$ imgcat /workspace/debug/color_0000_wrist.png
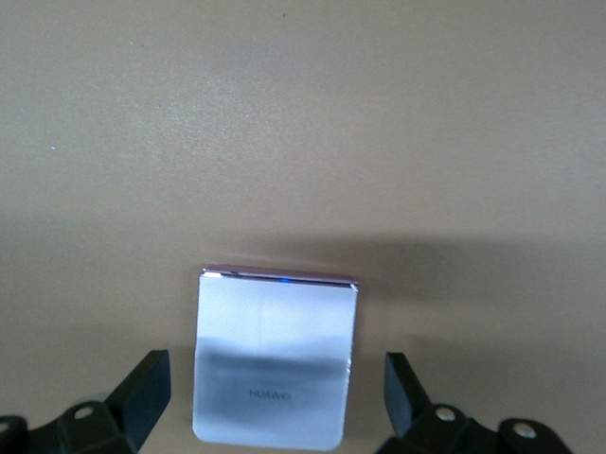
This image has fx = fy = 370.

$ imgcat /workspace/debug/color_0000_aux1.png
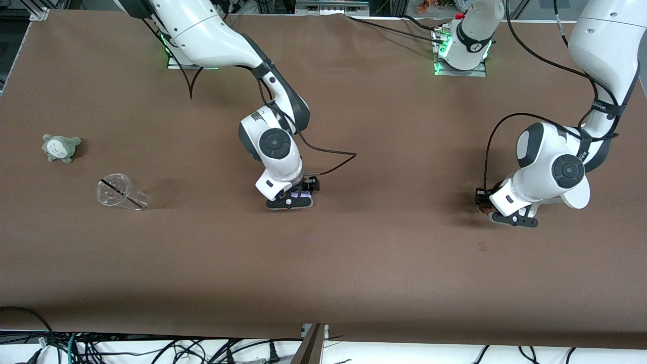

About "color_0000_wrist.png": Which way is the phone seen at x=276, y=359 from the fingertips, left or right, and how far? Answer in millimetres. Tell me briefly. Probably 3 millimetres to the left.
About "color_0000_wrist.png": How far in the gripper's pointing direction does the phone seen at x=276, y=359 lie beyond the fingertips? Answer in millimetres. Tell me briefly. I'd say 11 millimetres.
